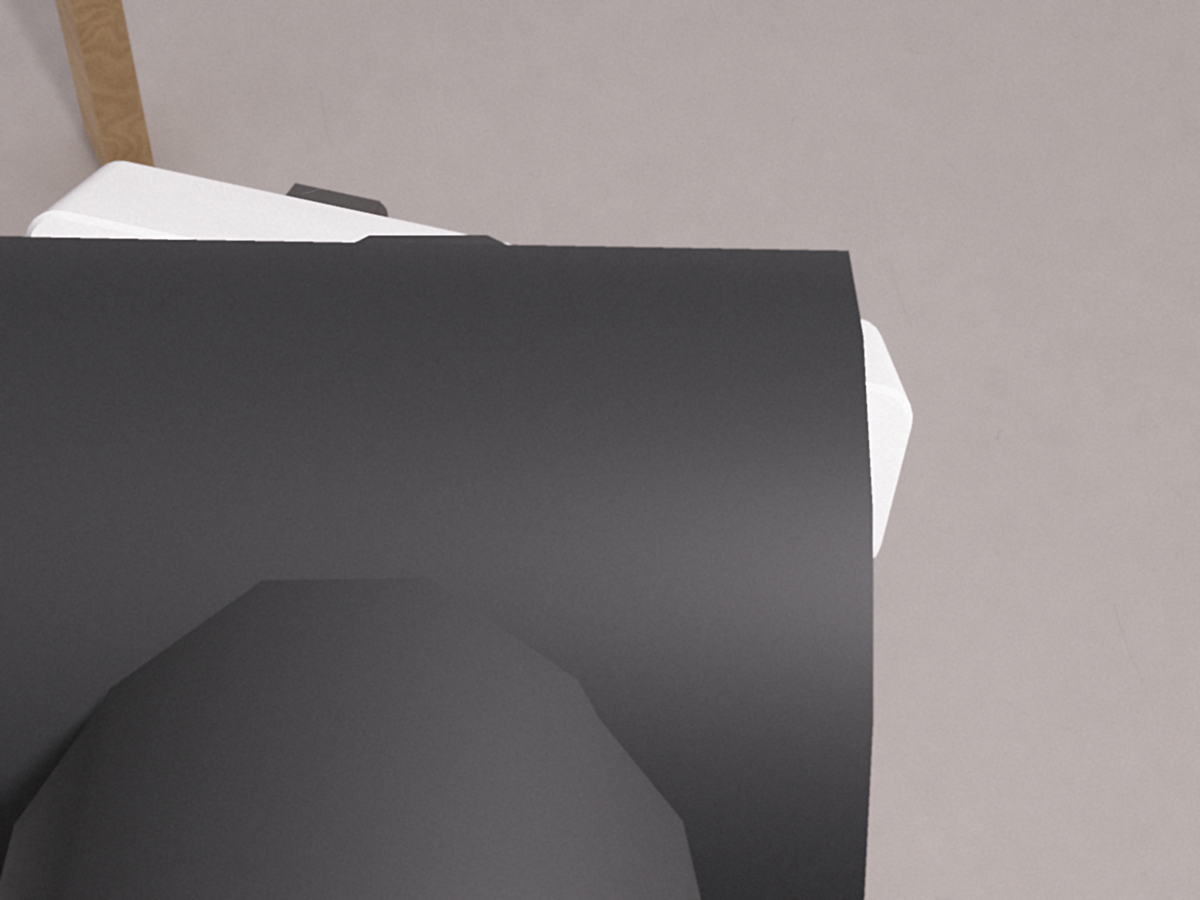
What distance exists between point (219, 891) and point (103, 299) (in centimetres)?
7.8

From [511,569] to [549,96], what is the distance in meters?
2.058

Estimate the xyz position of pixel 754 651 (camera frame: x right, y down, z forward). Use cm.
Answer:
(1.5, 2.0, 25.8)

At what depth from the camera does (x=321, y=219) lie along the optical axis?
0.457m

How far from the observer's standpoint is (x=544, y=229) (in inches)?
86.65

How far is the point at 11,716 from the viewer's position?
0.844 ft

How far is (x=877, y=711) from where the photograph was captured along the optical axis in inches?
75.97

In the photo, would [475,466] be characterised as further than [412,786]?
Yes

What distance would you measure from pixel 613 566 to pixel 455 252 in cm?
4.9

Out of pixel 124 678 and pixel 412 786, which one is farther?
pixel 124 678

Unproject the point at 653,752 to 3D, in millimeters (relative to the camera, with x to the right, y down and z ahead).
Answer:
(5, 30, 258)

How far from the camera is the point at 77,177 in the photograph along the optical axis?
2.231 metres

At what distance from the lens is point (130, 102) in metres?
2.142

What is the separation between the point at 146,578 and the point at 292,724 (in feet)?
0.088

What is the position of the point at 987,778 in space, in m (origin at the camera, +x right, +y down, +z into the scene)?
(0.285, 0.242, 1.898)

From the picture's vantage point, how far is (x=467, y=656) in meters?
0.253

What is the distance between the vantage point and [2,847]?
10.29 inches

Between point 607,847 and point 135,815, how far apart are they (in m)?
0.044

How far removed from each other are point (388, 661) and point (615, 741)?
25 millimetres

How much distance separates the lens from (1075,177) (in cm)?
224.0

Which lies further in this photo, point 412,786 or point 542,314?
point 542,314
